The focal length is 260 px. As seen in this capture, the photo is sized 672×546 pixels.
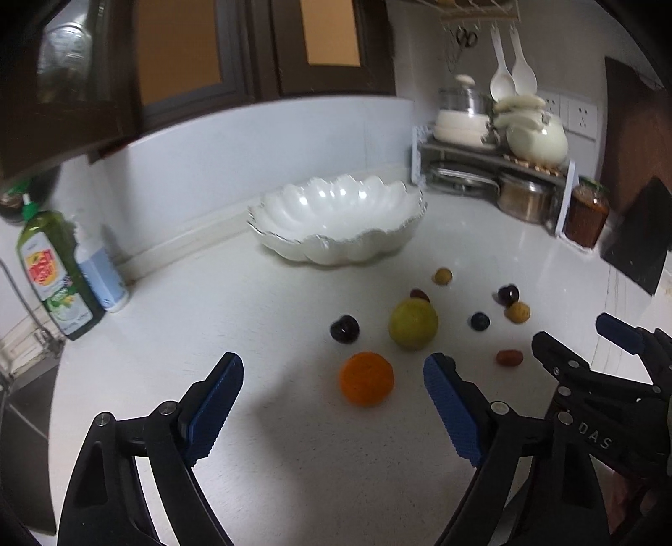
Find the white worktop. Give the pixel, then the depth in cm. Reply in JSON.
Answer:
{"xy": [294, 462], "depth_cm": 16.4}

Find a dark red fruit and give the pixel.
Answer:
[419, 295]

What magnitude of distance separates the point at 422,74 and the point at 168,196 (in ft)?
2.344

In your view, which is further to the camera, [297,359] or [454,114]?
[454,114]

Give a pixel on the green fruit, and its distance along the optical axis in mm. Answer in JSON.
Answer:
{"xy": [413, 324], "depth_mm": 222}

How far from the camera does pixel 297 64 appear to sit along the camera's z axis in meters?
0.423

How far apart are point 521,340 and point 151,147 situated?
0.614m

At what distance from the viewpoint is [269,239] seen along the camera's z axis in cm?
32.8

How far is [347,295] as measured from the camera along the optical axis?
0.316 meters

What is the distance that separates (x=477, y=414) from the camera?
6.3 centimetres

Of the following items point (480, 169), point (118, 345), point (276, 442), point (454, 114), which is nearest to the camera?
point (276, 442)

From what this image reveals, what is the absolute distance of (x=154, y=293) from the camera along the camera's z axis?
360mm

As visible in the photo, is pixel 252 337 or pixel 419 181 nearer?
pixel 252 337

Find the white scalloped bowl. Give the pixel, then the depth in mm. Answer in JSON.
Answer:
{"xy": [336, 247], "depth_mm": 303}

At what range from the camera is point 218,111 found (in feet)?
1.362

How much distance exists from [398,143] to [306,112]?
28.5 centimetres

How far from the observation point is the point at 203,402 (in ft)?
0.229

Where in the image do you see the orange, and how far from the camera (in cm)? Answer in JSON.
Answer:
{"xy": [366, 378], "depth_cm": 18.9}

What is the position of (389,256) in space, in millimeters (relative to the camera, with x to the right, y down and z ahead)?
(84, -43, 377)

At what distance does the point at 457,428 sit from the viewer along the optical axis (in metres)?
0.069

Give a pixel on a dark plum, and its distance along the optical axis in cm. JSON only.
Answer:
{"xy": [345, 329], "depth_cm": 24.7}

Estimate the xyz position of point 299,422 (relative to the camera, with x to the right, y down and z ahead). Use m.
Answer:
(-0.028, 0.114, 0.193)

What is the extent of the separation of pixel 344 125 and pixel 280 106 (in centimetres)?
16.0
